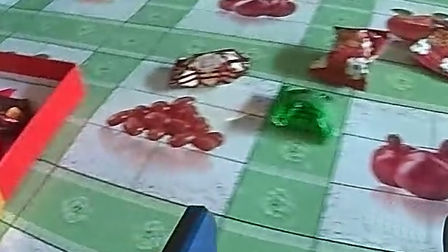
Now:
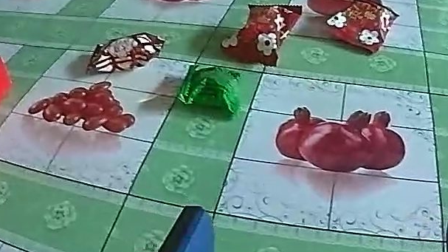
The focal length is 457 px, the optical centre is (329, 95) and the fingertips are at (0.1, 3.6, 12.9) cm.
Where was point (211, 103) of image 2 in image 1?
[304, 126]
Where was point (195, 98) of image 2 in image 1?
[289, 121]
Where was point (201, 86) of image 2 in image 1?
[295, 108]
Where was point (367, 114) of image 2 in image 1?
out of view
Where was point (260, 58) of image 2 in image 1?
[349, 82]
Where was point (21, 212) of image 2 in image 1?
[105, 229]
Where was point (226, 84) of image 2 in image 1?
[321, 108]
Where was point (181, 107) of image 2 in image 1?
[273, 128]
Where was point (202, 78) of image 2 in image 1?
[296, 101]
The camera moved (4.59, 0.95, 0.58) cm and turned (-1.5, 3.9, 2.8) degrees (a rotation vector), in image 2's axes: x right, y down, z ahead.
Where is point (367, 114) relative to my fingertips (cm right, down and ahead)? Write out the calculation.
Match in image 1: out of view, so can't triangulate
Estimated depth ≈ 33.8 cm
Right of the camera = (x − centre x) × depth / focal length = (367 − 329) × 33.8 / 457 = 2.8 cm
Down from the camera = (y − centre y) × depth / focal length = (114 − 95) × 33.8 / 457 = 1.4 cm
From the fingertips = (right, down, depth) − fingertips = (2.8, 1.4, 33.8) − (0.1, 3.6, 12.9) = (2.7, -2.2, 20.9) cm
Between the fingers? no
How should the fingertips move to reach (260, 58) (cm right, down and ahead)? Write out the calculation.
Match in image 1: (349, 82)
Lens distortion: small
With the camera's turn undone = (349, 82) rotated by (1.5, -3.9, -2.8) degrees = (317, 70)
Disparity in x = 317 − 260 = 57 px
Pixels from centre = 317 − 329 = -12 px
Depth = (focal length × move right − pixels from centre × move ahead) / disparity = (457 × 4.59 − (-12) × 0.58) / 57 = (2097.63 − (-6.96)) / 57 = 2104.59 / 57 = 36.9 cm
Right of the camera = (x − centre x) × depth / focal length = (260 − 329) × 36.9 / 457 = -5.6 cm
Down from the camera = (y − centre y) × depth / focal length = (58 − 95) × 36.9 / 457 = -3.0 cm
From the fingertips = (right, down, depth) − fingertips = (-5.6, -3.0, 36.9) − (0.1, 3.6, 12.9) = (-5.7, -6.6, 24.0) cm
Between the fingers? no
